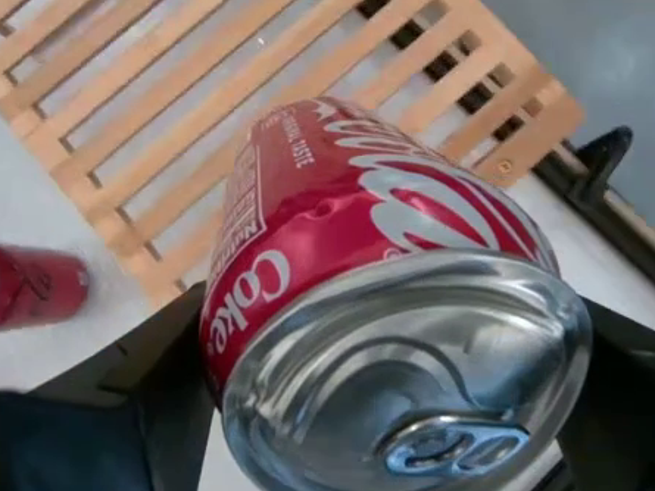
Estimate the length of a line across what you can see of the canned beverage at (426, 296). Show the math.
Actual span ≈ 5.9 cm
Edges: (205, 296), (579, 296)
Span in pixels = 579 − 205 = 374 px
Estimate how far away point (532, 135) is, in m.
0.272
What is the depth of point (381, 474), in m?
0.079
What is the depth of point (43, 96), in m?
0.282
